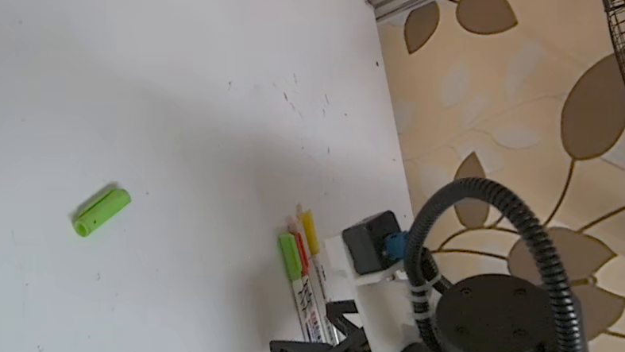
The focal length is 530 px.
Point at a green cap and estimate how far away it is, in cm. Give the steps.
Pixel: (113, 199)
Endpoints: (75, 231), (126, 191)
Size in the image = sqrt((126 - 75)^2 + (231 - 191)^2) = 65 px
Actual size: about 3.9 cm
Depth = focal length * actual size / size in the image = 530 * 3.9 / 65 = 31.8 cm
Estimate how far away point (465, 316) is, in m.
0.30
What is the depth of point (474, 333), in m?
0.28
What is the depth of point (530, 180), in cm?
76.4
